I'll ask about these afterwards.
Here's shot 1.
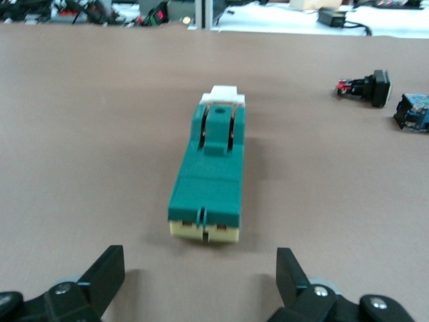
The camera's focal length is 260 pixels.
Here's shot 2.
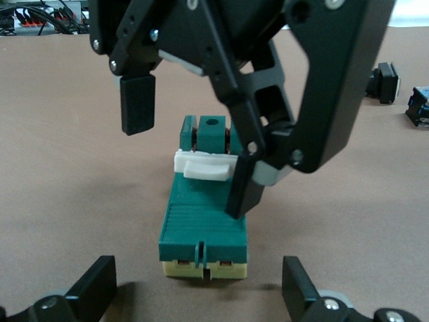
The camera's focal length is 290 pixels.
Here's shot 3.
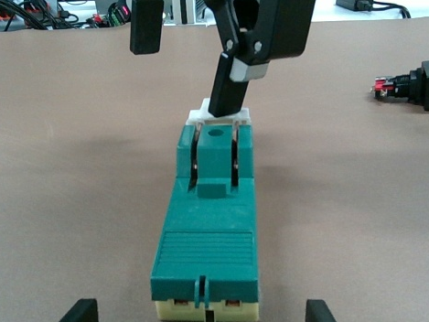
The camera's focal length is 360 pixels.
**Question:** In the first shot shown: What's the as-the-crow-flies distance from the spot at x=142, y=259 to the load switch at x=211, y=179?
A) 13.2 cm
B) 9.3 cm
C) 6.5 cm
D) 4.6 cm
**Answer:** C

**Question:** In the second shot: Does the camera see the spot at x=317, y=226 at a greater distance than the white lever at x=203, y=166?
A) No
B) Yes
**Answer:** B

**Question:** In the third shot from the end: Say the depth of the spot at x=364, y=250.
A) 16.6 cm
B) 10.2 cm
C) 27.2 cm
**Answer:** A

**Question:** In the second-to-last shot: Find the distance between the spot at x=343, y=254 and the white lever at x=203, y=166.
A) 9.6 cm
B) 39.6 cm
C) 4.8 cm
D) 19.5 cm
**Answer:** A

